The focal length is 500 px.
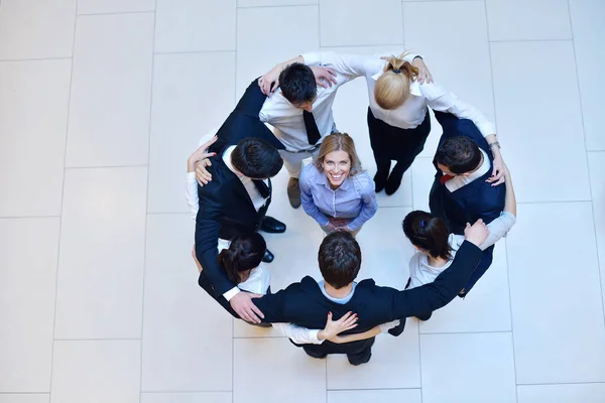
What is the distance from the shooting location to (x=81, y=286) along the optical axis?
10.1 ft

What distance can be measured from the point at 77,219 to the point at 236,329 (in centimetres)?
124

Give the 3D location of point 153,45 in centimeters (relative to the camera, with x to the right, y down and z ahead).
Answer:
(-101, -106, 340)

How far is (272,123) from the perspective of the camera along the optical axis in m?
2.43

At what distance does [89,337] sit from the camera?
3.00 meters

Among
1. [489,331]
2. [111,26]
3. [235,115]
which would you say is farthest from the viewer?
[111,26]

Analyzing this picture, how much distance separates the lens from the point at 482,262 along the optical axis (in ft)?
7.69

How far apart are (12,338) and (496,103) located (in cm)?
333

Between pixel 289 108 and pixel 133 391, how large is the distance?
188 centimetres

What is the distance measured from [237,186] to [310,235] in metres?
0.97

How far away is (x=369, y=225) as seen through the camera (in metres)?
3.06

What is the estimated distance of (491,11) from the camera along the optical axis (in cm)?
333

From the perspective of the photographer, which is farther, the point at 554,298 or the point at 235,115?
the point at 554,298

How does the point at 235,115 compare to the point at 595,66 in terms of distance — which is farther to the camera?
the point at 595,66

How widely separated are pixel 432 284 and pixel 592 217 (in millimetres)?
1626

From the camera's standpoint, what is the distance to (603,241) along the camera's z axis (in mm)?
2984

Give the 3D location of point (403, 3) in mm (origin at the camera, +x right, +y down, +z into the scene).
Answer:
(678, -1326, 3359)

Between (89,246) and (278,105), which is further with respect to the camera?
(89,246)

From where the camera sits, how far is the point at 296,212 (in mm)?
3111

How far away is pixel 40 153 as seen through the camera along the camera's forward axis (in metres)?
3.29

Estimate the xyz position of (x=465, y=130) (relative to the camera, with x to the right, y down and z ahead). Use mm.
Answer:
(727, -317, 2240)

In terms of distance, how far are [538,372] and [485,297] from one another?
0.49 m

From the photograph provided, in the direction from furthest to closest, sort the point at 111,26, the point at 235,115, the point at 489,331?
1. the point at 111,26
2. the point at 489,331
3. the point at 235,115
